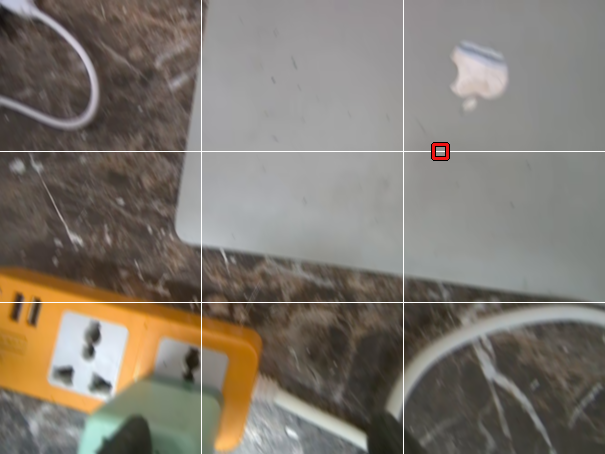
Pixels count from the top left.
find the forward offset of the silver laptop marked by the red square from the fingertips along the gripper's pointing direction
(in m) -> approximately 0.106 meters
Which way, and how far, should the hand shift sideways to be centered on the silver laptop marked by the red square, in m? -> right by 0.094 meters
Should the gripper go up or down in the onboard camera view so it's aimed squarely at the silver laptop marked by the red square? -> up
